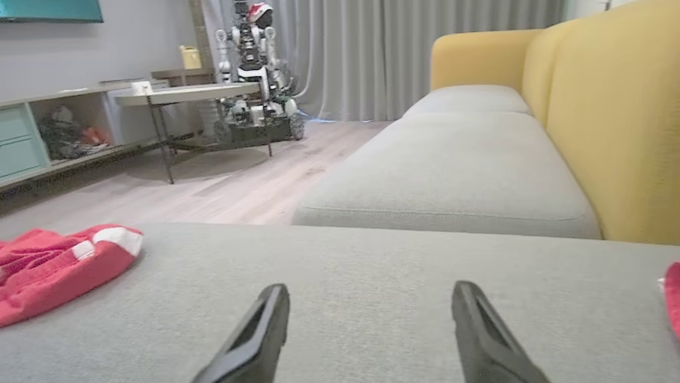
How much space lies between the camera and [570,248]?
437 mm

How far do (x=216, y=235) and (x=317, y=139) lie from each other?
9.186ft

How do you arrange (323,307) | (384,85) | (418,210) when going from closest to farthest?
(323,307) < (418,210) < (384,85)

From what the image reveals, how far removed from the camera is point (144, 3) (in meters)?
3.36

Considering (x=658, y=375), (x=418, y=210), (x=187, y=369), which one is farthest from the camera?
(x=418, y=210)

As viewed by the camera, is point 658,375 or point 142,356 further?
point 142,356

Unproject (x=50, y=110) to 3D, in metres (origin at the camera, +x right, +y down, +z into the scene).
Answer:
(-1.720, -0.475, 2.594)

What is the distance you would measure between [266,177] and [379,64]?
82.93 inches

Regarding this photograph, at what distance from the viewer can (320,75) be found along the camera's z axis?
4.22 metres

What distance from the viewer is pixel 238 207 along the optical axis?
6.225 ft

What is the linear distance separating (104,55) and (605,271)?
3.37m

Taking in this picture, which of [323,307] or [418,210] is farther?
[418,210]

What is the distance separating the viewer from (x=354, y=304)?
0.36 meters

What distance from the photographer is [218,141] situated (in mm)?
3282

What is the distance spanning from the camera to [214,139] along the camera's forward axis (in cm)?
341.4

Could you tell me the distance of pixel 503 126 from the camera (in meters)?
1.25

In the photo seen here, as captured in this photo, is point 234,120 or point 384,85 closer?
point 234,120

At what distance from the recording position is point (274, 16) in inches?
165.75

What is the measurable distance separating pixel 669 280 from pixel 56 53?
322.4 centimetres

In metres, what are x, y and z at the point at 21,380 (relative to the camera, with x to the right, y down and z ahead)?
(-0.258, 0.151, 0.316)

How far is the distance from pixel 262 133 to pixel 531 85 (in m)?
1.91

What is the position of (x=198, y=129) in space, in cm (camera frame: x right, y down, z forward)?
(-125.7, -54.0, 384.7)

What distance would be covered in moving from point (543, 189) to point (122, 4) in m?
3.36
